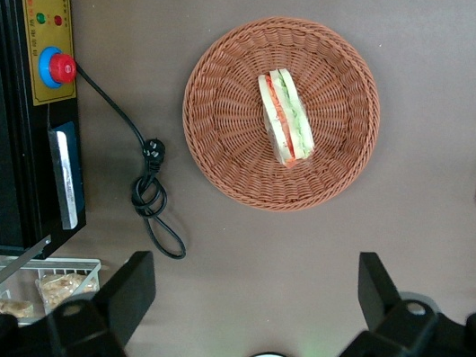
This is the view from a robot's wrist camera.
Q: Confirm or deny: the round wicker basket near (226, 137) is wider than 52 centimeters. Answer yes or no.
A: No
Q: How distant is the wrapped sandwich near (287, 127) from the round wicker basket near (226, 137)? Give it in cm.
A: 13.6 centimeters
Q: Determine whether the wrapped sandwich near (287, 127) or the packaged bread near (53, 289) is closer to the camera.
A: The wrapped sandwich
